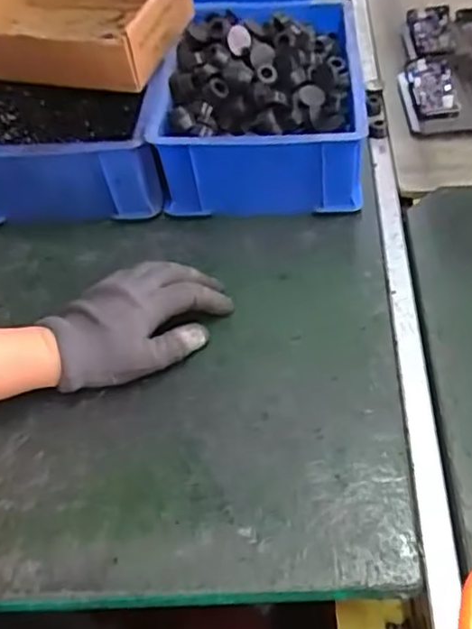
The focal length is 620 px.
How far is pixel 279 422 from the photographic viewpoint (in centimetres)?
46.5

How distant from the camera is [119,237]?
63.2 centimetres

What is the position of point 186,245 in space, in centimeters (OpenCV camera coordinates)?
(-4.3, -6.0, 61.0)

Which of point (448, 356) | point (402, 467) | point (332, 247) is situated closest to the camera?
point (402, 467)

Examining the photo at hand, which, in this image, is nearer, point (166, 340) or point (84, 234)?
point (166, 340)

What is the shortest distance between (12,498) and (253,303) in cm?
24.4

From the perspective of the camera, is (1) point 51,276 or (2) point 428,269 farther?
(1) point 51,276

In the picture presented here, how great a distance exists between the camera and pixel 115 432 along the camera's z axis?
0.48m

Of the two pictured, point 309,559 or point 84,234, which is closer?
point 309,559

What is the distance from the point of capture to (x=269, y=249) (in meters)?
0.60

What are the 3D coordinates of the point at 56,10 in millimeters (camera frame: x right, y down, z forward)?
(-189, -326, 778)

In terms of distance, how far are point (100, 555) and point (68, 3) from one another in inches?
24.25

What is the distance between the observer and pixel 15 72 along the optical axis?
26.69 inches

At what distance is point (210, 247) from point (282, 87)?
17.0cm

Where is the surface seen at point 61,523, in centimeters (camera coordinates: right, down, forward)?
(-11.7, 14.4, 42.5)

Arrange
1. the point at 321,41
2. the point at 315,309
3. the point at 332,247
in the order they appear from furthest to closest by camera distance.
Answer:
1. the point at 321,41
2. the point at 332,247
3. the point at 315,309

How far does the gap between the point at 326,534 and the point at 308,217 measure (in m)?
0.34

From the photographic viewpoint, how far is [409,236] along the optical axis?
0.60 m

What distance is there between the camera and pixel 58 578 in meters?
0.40

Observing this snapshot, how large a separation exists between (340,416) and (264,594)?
0.14 meters

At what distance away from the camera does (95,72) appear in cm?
64.3

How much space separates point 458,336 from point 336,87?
278 mm

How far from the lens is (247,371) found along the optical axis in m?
0.50
